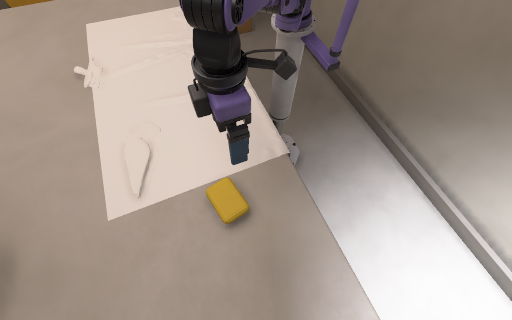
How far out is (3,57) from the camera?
3.328ft

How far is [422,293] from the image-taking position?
1.286 meters

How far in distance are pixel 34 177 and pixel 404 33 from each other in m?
1.931

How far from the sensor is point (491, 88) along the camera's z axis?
110.6 cm

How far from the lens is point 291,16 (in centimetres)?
68.3

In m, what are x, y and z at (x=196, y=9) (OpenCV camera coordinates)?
(-0.055, -0.140, 0.215)

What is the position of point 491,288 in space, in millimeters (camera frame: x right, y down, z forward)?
(1323, 722, 1303)

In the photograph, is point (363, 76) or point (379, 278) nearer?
point (379, 278)

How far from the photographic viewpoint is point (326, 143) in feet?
5.790

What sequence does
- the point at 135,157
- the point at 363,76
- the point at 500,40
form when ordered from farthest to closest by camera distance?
the point at 363,76 > the point at 500,40 > the point at 135,157

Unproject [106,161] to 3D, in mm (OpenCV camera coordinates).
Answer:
(-497, 5, 770)

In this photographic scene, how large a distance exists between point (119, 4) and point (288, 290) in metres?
1.551

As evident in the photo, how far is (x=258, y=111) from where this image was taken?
2.892 ft

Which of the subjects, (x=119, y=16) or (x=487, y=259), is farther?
(x=487, y=259)

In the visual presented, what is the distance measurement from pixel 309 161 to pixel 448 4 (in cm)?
110.6

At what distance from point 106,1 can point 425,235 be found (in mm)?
2285

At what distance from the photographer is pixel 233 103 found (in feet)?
0.953

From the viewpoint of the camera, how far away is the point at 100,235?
65.5 centimetres

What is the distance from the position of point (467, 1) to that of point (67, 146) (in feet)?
5.899

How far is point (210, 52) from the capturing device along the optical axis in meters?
0.255

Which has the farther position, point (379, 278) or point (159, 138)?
point (379, 278)

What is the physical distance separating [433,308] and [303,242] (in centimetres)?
116.8

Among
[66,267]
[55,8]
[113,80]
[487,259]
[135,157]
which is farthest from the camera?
[487,259]
